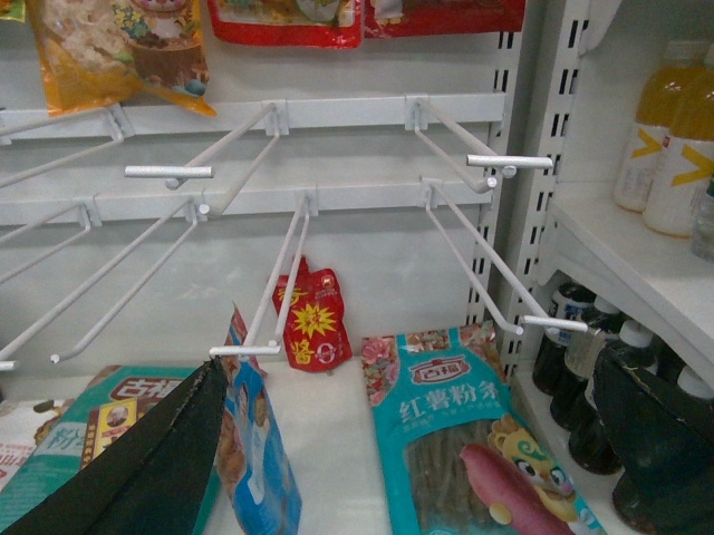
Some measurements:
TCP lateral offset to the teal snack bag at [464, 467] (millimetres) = 92 to the right
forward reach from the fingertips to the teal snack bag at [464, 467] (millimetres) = 221
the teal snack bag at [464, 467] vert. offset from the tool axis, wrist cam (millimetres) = 331 down
